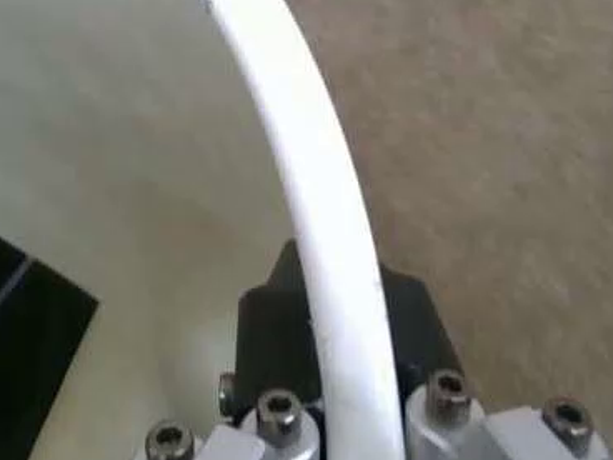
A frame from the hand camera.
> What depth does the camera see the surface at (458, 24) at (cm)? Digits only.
42.0
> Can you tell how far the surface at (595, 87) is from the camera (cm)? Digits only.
37.1
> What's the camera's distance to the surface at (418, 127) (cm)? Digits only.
40.1
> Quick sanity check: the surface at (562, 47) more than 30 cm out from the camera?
yes
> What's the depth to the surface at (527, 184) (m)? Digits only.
0.362
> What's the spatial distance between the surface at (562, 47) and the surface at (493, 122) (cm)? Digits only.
5.9
